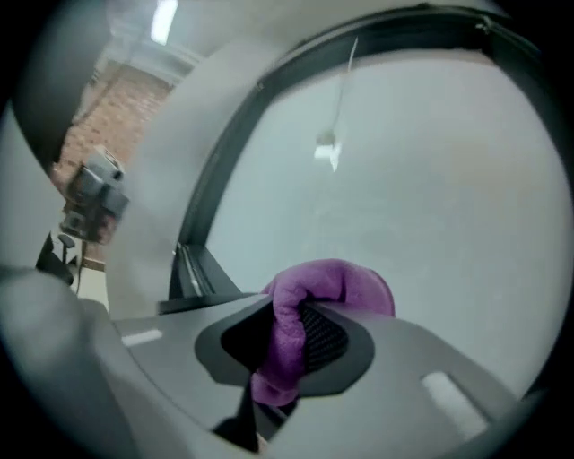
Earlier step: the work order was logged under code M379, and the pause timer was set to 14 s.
Estimate the camera's range to the spot at pixel (223,108). [mm] A rough figure will do. Return JSON. -> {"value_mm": 435}
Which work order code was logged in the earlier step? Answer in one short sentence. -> The work order was logged under code M379.
Who is nearer to the camera, the spot at pixel (270,140) or the spot at (289,333)? Return JSON. -> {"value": "spot at (289,333)"}
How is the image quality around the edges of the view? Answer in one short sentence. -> The edges are dark and distorted, as with a fisheye lens.
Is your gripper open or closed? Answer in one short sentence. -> The gripper is closed around a soft item.
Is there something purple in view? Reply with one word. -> Yes
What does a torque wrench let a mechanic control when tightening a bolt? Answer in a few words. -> The amount of torque applied
